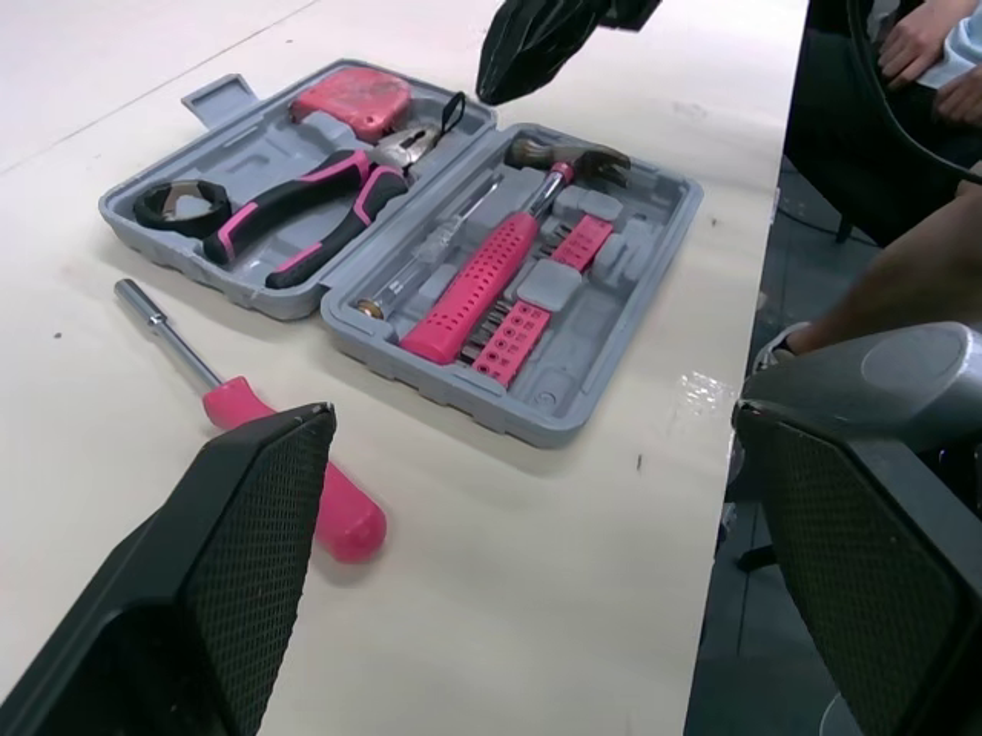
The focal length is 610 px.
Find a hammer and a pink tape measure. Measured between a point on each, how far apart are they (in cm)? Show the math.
Hammer: at (491, 269), depth ≈ 26.3 cm
Pink tape measure: at (358, 98), depth ≈ 35.6 cm
Gap across the image ≈ 14.0 cm
Depth gap = 35.6 − 26.3 = 9.3 cm
Straight-line distance = √(gap across the image² + depth gap²) = √(14.0² + 9.3²) = 16.8 cm
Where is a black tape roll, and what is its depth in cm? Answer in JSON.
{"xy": [177, 201], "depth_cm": 29.5}
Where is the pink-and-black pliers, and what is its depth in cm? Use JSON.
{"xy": [276, 201], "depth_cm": 28.5}
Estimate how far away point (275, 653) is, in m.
0.077
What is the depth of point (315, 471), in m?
0.096
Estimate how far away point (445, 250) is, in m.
0.281
